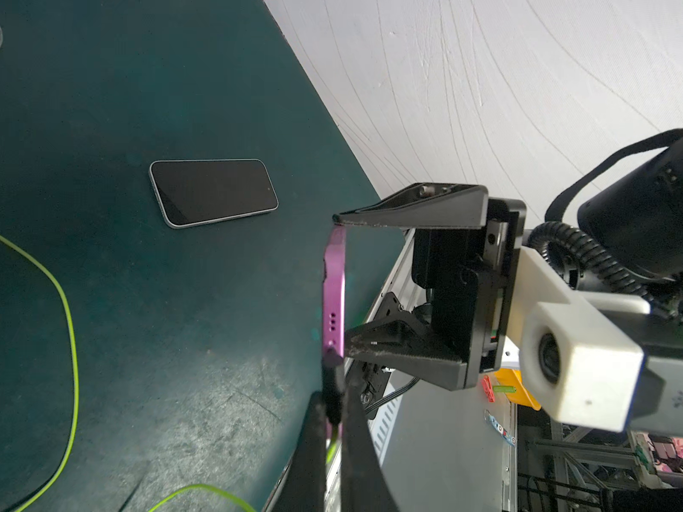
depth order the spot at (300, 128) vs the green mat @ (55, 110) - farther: The spot at (300, 128)
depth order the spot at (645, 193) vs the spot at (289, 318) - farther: The spot at (289, 318)
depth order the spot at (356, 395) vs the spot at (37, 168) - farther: The spot at (356, 395)
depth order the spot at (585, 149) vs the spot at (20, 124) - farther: The spot at (585, 149)
